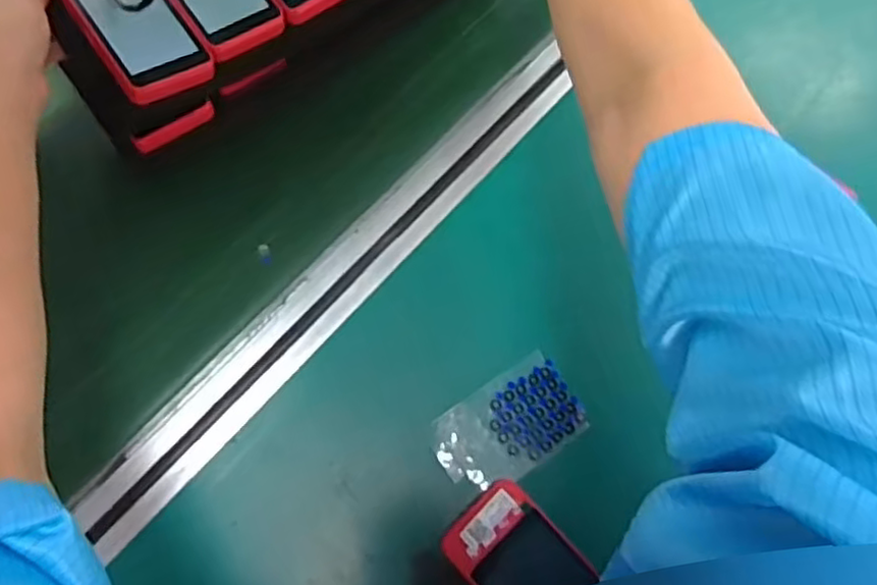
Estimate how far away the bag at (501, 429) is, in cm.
46.4
